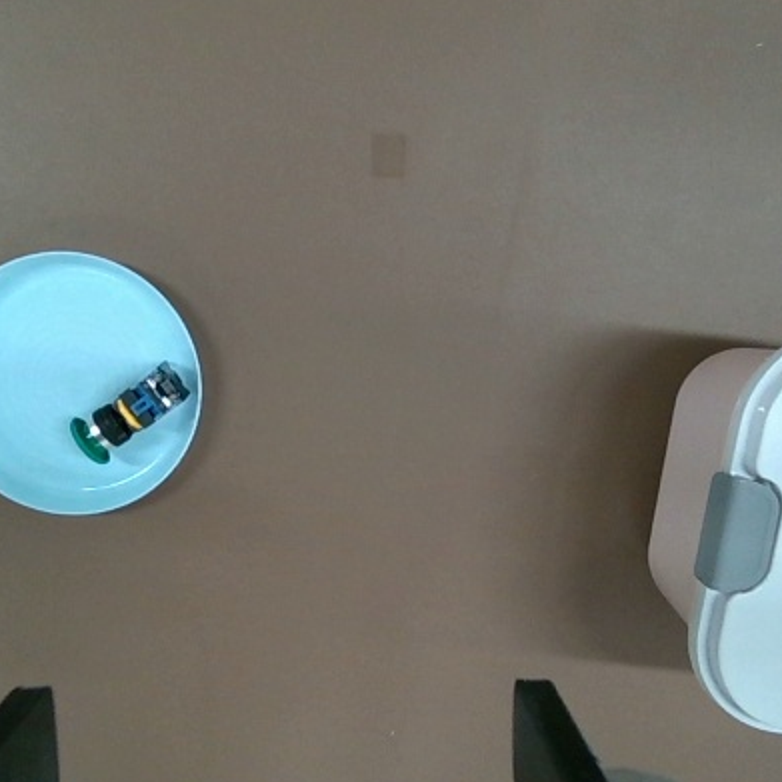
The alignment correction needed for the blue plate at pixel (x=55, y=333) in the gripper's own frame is 19.0 cm left and 7.8 cm up.
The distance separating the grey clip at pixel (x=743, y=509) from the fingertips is 33.6 cm.
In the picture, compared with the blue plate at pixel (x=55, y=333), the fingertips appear lower.
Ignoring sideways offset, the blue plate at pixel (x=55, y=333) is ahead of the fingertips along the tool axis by 38.9 cm.
